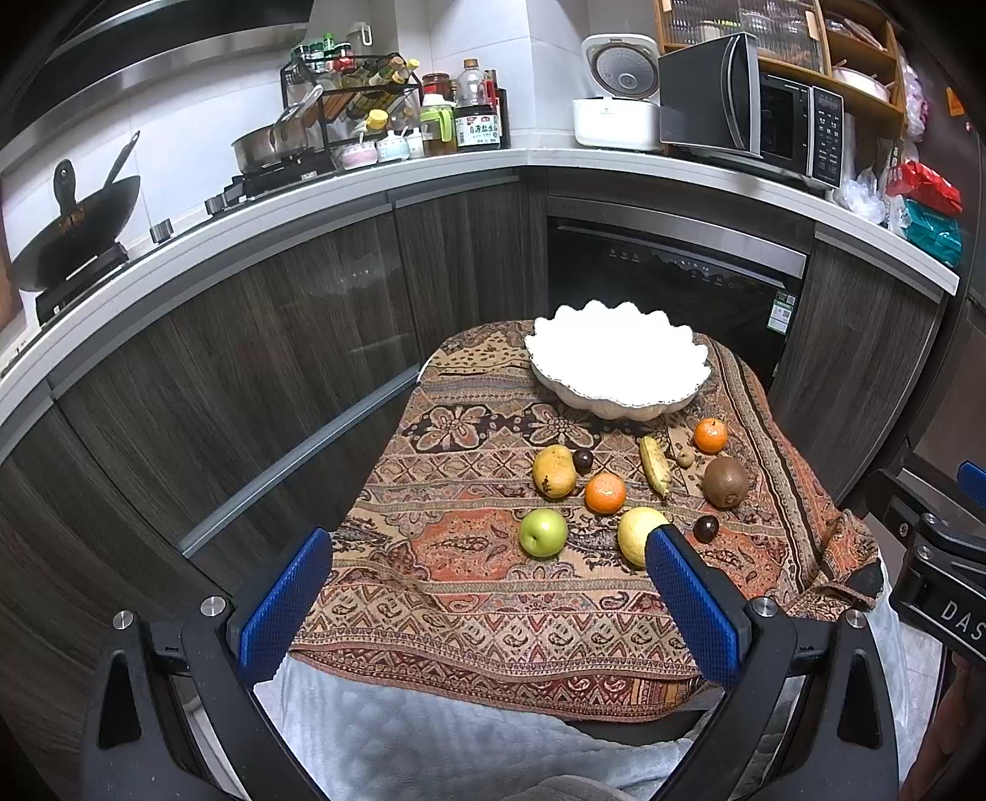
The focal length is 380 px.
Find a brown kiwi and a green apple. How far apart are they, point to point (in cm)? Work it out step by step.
Brown kiwi: pixel (727, 479), depth ≈ 35.8 cm
Green apple: pixel (542, 527), depth ≈ 34.8 cm
Offset in the image plane ≈ 21.8 cm
Depth offset = 35.8 − 34.8 = 1.0 cm
Straight-line distance = √(offset in the image plane² + depth offset²) = √(21.8² + 1.0²) = 21.8 cm
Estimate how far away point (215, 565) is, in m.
0.505
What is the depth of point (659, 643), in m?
0.285
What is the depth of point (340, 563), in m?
0.325
